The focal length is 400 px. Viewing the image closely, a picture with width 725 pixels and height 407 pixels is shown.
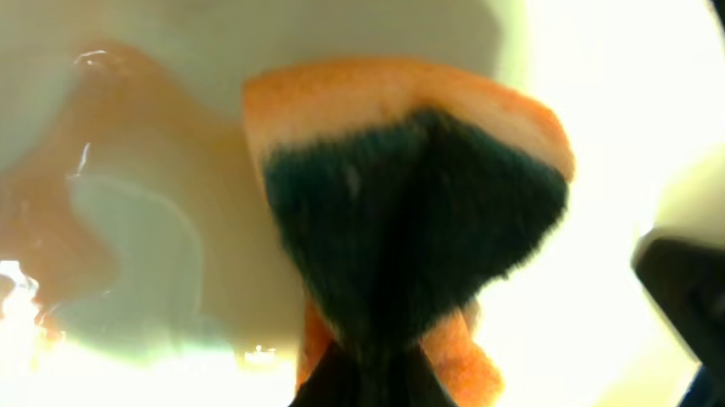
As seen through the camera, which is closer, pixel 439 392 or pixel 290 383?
pixel 439 392

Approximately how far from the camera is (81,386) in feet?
0.30

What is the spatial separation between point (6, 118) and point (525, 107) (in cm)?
11.0

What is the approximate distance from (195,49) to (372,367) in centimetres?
7.3

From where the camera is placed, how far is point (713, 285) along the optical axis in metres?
0.10

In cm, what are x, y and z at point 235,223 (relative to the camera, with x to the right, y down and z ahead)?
(-2.9, 0.5, 9.3)

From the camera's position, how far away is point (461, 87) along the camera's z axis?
3.71 inches

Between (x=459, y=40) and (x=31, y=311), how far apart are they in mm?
112

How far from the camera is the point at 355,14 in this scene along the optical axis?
8.5 centimetres

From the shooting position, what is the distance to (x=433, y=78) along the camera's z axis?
0.302 feet

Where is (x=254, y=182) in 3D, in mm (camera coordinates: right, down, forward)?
(-25, -5, 91)

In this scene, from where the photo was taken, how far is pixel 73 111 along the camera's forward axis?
3.04 inches

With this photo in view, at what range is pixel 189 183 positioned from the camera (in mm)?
88

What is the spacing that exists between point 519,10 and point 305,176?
0.211 ft

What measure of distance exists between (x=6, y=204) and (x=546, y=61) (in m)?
0.12

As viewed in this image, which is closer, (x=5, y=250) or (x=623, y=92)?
(x=5, y=250)

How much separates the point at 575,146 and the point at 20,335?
14.1 cm

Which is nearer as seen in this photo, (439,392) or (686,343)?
(439,392)

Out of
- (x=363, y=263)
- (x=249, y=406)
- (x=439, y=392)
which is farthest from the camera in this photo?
(x=249, y=406)

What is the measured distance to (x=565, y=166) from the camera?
108mm

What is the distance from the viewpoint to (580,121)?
0.10m

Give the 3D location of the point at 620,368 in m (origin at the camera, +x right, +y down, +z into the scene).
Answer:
(0.089, 0.057, 0.132)

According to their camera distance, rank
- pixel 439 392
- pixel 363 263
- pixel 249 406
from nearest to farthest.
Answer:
pixel 439 392 < pixel 363 263 < pixel 249 406
